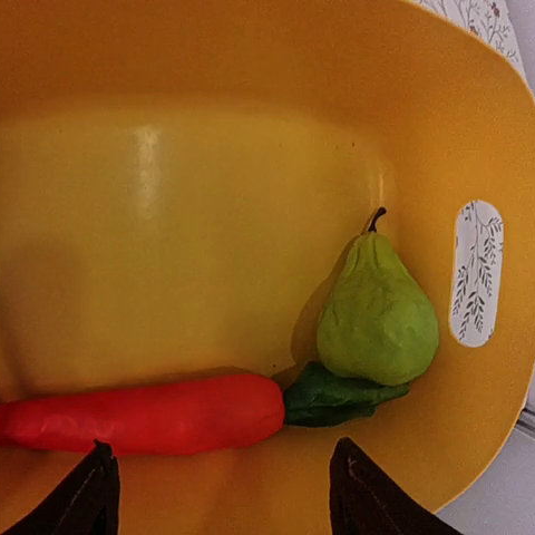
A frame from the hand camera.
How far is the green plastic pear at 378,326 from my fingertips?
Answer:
roughly 119 mm
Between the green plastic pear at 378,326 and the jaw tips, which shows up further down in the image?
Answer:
the jaw tips
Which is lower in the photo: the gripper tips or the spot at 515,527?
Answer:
the spot at 515,527
